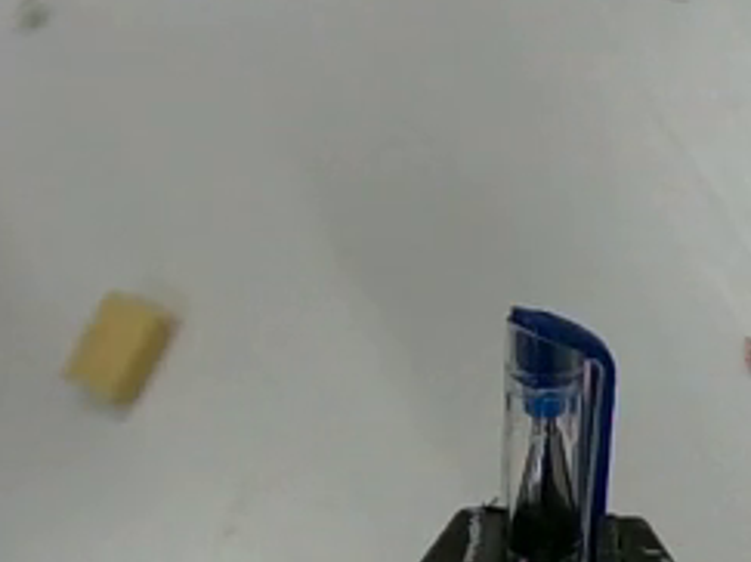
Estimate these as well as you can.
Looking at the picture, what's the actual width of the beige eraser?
1.0 in
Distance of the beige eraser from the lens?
15.4 in
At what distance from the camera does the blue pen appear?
5.4 in
